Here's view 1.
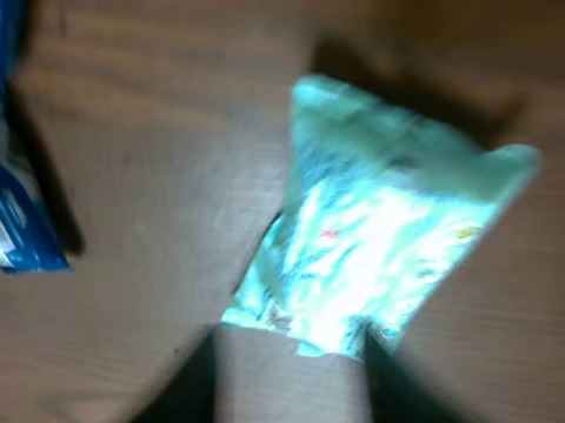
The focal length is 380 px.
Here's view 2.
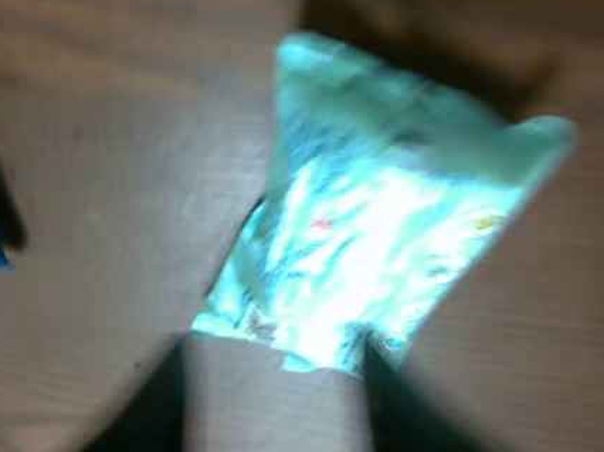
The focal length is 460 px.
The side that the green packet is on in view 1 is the right.
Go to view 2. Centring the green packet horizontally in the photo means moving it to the left.
